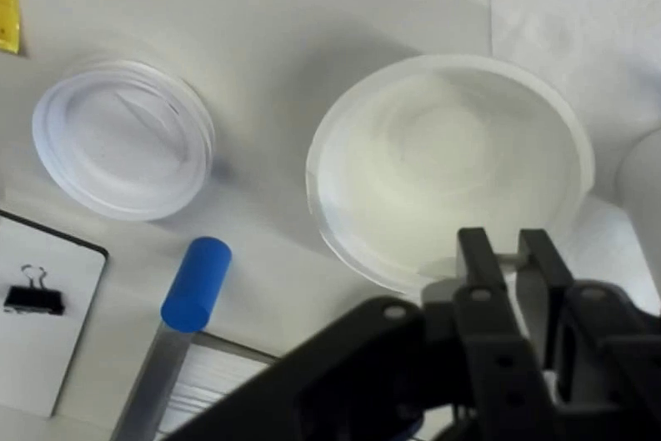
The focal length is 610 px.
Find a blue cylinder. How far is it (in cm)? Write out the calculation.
Location: (205, 263)
Endpoints: (177, 330), (218, 239)
Apparent span = sqrt((218 - 177)^2 + (330 - 239)^2) = 100 px
Actual span ≈ 6.6 cm
Depth = focal length * actual span / apparent span = 610 * 6.6 / 100 = 40.3 cm
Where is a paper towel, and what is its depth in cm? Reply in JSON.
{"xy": [653, 34], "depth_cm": 33.5}
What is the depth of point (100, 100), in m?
0.340
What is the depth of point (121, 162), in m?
0.363
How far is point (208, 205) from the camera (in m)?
0.401
